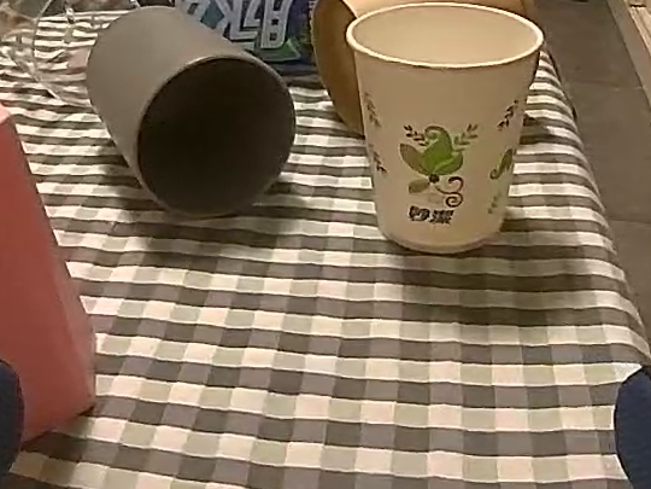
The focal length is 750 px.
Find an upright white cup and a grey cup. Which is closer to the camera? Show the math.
Upright white cup: pixel (449, 128), depth ≈ 25.3 cm
Grey cup: pixel (191, 115), depth ≈ 35.1 cm
Comparison: 25.3 < 35.1
Answer: upright white cup
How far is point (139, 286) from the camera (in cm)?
27.2
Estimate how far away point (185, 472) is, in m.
0.196
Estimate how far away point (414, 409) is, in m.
0.216
